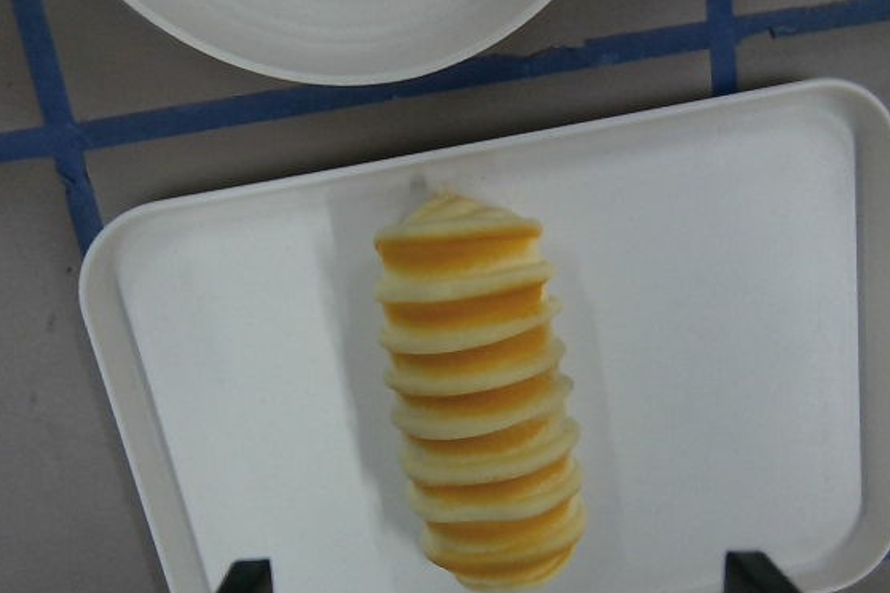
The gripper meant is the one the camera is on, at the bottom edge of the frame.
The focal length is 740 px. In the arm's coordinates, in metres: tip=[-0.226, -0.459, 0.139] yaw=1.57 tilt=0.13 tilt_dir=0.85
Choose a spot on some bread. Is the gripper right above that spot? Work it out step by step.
Bread: at (476, 415)
Going straight down, the gripper lands at: (445, 418)
Gap right in the picture: about 0.011 m
Gap up in the picture: about 0.001 m
Picture right, in the arm's axes = (cos(yaw), sin(yaw)) = (cos(1.57), sin(1.57)) = (0.001, 1.000)
Picture up, in the arm's axes = (-sin(yaw), cos(yaw)) = (-1.000, 0.001)
Move = gap right * picture right + gap up * picture up = 0.011 * (0.001, 1.000) + 0.001 * (-1.000, 0.001) = (-0.001, 0.011) m
Goal = tip + move = (-0.226, -0.459) + (-0.001, 0.011) = (-0.227, -0.448) m
Distance to move = sqrt((-0.001)^2 + 0.011^2) = 0.011 m
Lined up (within 0.02 m)? 0.011 < 0.02, so yes
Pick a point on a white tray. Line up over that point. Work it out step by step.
White tray: at (721, 321)
Going straight down, the gripper lands at: (445, 418)
Gap right in the picture: about 0.117 m
Gap up in the picture: about 0.020 m
Picture right, in the arm's axes = (cos(yaw), sin(yaw)) = (cos(1.57), sin(1.57)) = (0.001, 1.000)
Picture up, in the arm's axes = (-sin(yaw), cos(yaw)) = (-1.000, 0.001)
Move = gap right * picture right + gap up * picture up = 0.117 * (0.001, 1.000) + 0.020 * (-1.000, 0.001) = (-0.020, 0.117) m
Goal = tip + move = (-0.226, -0.459) + (-0.020, 0.117) = (-0.246, -0.342) m
Distance to move = sqrt((-0.020)^2 + 0.117^2) = 0.119 m
Lined up to begin with (within 0.02 m)? 0.119 >= 0.02, so no
